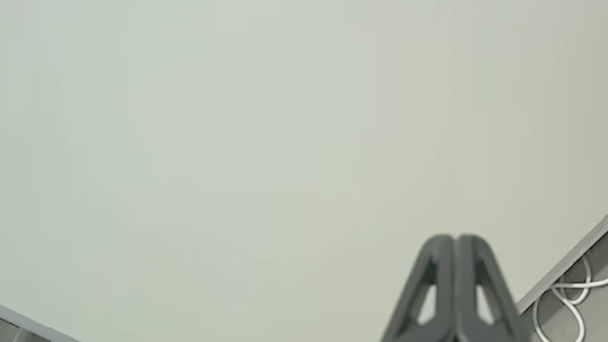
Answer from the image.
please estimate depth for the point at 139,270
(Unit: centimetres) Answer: The depth is 86.8 centimetres.
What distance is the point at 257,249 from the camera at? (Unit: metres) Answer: Its depth is about 0.822 metres.
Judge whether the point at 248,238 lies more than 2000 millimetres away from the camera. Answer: No
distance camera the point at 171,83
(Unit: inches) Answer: I'd say 29.0 inches.
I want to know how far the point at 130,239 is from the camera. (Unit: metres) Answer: That's 0.848 metres.
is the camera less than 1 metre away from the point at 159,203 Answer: Yes
